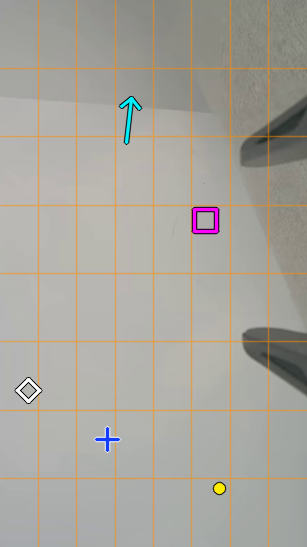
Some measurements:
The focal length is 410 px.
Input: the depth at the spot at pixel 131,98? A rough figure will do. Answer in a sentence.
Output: The spot at pixel 131,98 has a depth from the camera of 722 mm.
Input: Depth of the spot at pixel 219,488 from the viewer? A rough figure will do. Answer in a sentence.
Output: From the viewpoint of this photo, the spot at pixel 219,488 is 376 mm away.
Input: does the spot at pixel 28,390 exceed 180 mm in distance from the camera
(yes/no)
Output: Yes.
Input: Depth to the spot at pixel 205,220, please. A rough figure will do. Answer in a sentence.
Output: Seen from the camera, the spot at pixel 205,220 lies at a depth of 545 mm.
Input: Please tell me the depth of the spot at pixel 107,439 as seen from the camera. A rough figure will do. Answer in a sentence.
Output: In this image, the depth of the spot at pixel 107,439 is roughly 383 mm.
